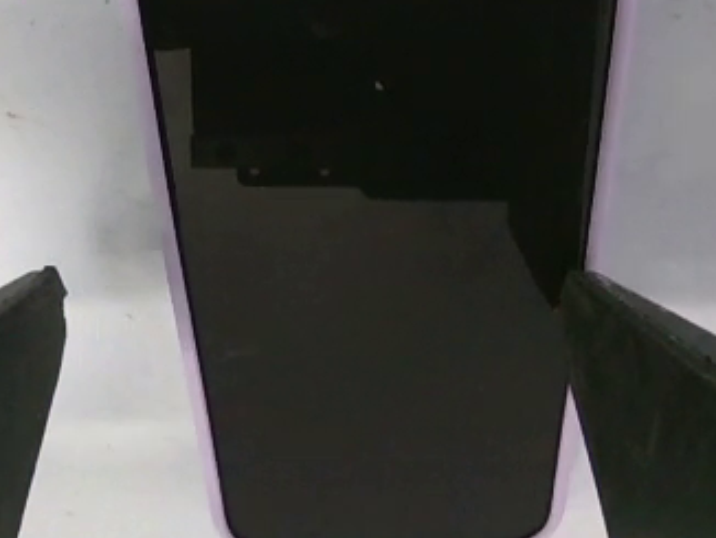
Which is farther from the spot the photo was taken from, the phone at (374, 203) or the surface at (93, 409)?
the surface at (93, 409)
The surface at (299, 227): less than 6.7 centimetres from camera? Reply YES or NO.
NO
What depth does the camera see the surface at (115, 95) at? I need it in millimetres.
141 millimetres
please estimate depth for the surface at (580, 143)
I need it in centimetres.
14.1 centimetres
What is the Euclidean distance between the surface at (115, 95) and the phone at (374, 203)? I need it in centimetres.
4.7 centimetres
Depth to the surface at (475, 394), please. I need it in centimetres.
17.5 centimetres
